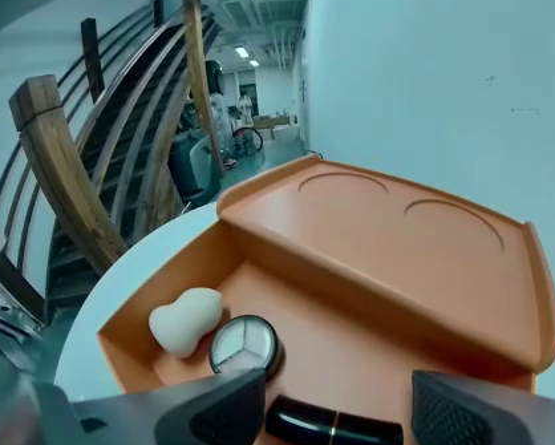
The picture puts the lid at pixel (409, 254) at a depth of 10.2 cm.
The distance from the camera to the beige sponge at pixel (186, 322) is 12.9 cm.
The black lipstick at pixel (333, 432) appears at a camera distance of 6.2 cm.
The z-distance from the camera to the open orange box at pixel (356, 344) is 10.8 cm.
